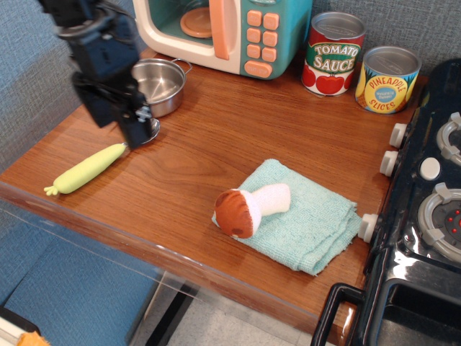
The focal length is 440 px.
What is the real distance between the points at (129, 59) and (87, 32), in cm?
4.8
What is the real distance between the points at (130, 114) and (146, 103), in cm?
1.8
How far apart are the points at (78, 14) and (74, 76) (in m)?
0.09
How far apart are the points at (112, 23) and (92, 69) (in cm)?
4.0
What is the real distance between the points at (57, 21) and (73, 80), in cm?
7.8
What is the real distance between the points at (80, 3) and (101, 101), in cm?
11.6
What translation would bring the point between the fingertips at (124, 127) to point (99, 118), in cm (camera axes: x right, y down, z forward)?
-2.7, -1.0, 0.9
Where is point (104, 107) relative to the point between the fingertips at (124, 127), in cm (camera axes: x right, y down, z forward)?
-2.2, -2.1, 0.8
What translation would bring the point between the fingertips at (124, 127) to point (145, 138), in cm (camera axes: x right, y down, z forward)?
2.5, 1.1, -1.9
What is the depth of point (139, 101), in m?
0.36
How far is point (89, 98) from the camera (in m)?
0.41
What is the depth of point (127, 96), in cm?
36.1
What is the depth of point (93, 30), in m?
0.34
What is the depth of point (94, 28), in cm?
33.6
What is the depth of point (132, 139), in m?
0.38
